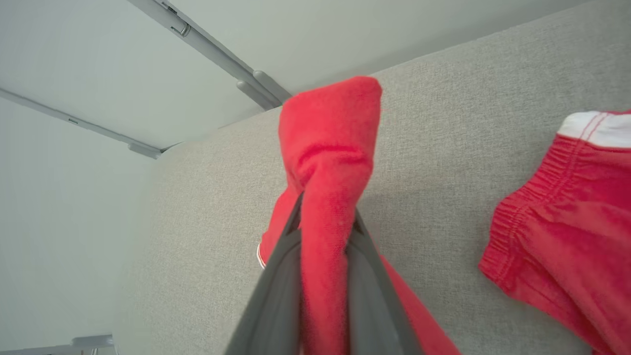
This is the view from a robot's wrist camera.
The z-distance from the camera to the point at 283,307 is 60 millimetres.
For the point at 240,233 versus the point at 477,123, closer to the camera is the point at 477,123.
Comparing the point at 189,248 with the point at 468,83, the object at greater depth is the point at 189,248.
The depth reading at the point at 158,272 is 372 millimetres.
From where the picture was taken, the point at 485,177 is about 177 millimetres away.
